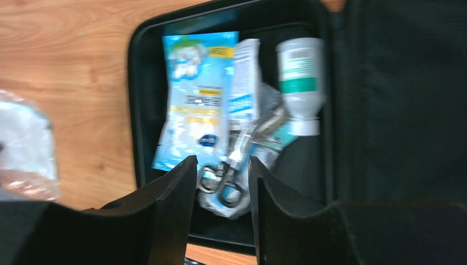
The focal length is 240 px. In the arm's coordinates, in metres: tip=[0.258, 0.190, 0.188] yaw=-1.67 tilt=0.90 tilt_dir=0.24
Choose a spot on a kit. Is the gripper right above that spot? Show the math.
Kit: at (385, 154)
Where the gripper would land: (272, 143)
Gap right in the picture ~ 0.118 m
Gap up in the picture ~ -0.008 m
Picture right, in the arm's axes = (cos(yaw), sin(yaw)) = (cos(-1.67), sin(-1.67)) = (-0.099, -0.995)
Picture up, in the arm's axes = (-sin(yaw), cos(yaw)) = (0.995, -0.099)
Move = gap right * picture right + gap up * picture up = 0.118 * (-0.099, -0.995) + (-0.008) * (0.995, -0.099) = (-0.020, -0.117) m
New position = tip + move = (0.258, 0.190) + (-0.020, -0.117) = (0.238, 0.073) m
Distance to move = sqrt((-0.020)**2 + (-0.117)**2) = 0.119 m
Lined up (within 0.02 m)? 0.119 >= 0.02, so no
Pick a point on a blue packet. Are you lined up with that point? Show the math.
Blue packet: at (198, 52)
Where the gripper would land: (272, 143)
Gap right in the picture ~ -0.085 m
Gap up in the picture ~ 0.109 m
Picture right, in the arm's axes = (cos(yaw), sin(yaw)) = (cos(-1.67), sin(-1.67)) = (-0.099, -0.995)
Picture up, in the arm's axes = (-sin(yaw), cos(yaw)) = (0.995, -0.099)
Move = gap right * picture right + gap up * picture up = -0.085 * (-0.099, -0.995) + 0.109 * (0.995, -0.099) = (0.117, 0.074) m
New position = tip + move = (0.258, 0.190) + (0.117, 0.074) = (0.375, 0.264) m
Distance to move = sqrt(0.117**2 + 0.074**2) = 0.138 m
Lined up (within 0.02 m)? 0.138 >= 0.02, so no
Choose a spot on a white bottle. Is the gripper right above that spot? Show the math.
White bottle: at (300, 52)
Where the gripper would land: (272, 143)
Gap right in the picture ~ 0.035 m
Gap up in the picture ~ 0.096 m
Picture right, in the arm's axes = (cos(yaw), sin(yaw)) = (cos(-1.67), sin(-1.67)) = (-0.099, -0.995)
Picture up, in the arm's axes = (-sin(yaw), cos(yaw)) = (0.995, -0.099)
Move = gap right * picture right + gap up * picture up = 0.035 * (-0.099, -0.995) + 0.096 * (0.995, -0.099) = (0.092, -0.044) m
New position = tip + move = (0.258, 0.190) + (0.092, -0.044) = (0.350, 0.146) m
Distance to move = sqrt(0.092**2 + (-0.044)**2) = 0.102 m
Lined up (within 0.02 m)? 0.102 >= 0.02, so no
